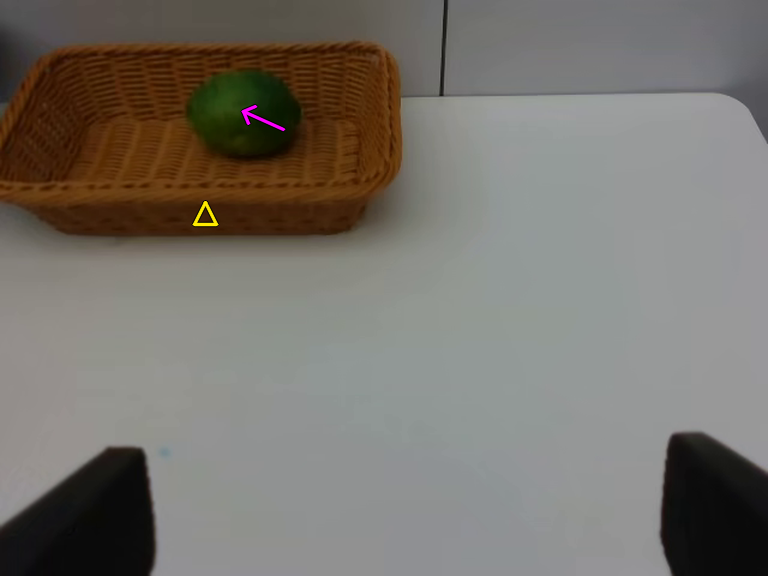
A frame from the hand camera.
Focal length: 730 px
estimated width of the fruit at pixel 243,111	0.09 m
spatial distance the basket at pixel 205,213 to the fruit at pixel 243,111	0.10 m
